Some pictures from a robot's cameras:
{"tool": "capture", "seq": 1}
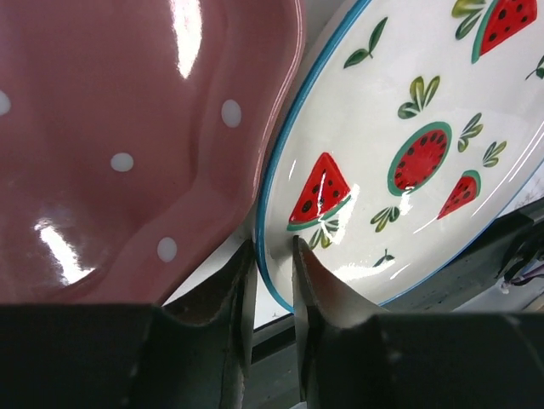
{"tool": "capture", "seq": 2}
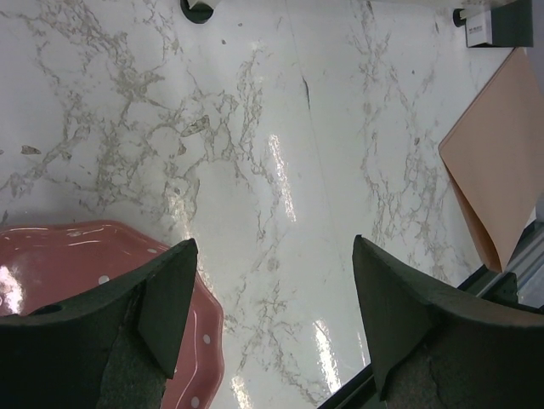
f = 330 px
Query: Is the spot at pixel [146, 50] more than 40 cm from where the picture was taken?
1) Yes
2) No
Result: 2)
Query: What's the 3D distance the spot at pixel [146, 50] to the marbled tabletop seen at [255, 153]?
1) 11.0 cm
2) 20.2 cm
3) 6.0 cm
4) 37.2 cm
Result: 1)
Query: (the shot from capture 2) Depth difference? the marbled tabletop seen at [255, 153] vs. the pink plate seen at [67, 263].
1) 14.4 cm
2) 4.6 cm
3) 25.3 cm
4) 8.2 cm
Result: 4)
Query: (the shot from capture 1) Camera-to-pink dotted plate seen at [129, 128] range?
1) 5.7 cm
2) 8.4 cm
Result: 2)
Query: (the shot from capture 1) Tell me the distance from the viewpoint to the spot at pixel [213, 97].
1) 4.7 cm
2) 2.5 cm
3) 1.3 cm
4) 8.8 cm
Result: 4)
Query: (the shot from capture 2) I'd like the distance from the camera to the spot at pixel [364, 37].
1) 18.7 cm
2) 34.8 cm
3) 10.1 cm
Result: 2)
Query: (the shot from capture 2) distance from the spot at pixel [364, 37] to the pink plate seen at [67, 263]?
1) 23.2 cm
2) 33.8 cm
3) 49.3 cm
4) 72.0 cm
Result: 2)
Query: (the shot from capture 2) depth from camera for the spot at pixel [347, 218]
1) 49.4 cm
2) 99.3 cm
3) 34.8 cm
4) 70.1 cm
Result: 3)
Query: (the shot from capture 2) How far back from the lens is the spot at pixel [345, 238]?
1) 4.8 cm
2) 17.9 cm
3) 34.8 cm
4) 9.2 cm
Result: 3)
